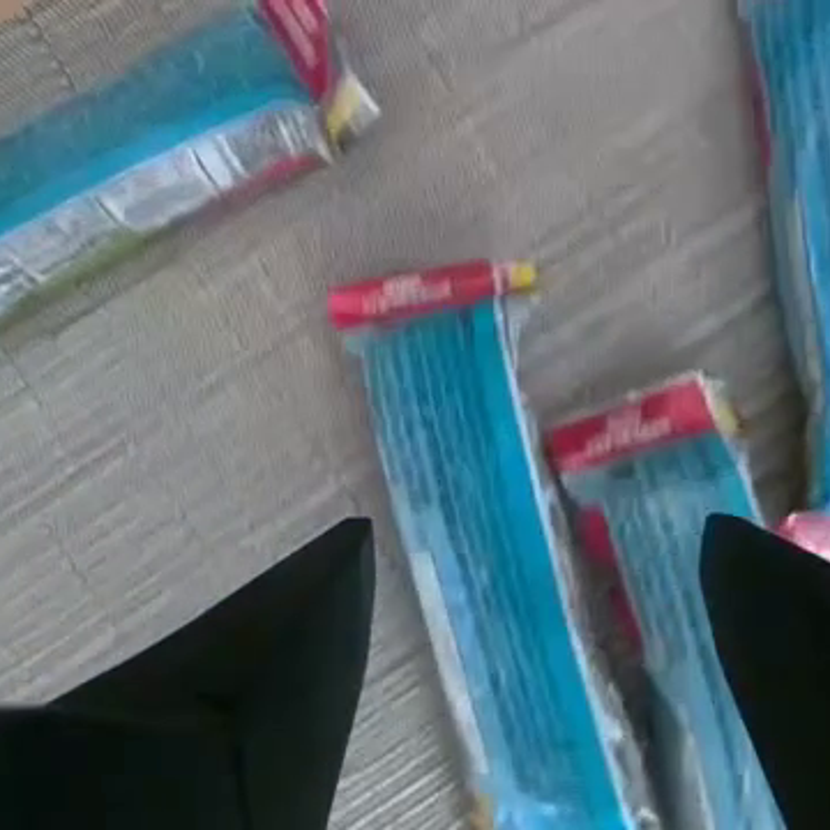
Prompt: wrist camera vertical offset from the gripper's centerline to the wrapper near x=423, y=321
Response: up 2.1 centimeters

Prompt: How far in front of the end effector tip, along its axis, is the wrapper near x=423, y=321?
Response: 5.3 centimeters

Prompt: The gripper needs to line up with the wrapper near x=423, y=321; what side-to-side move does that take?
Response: left 2.0 centimeters

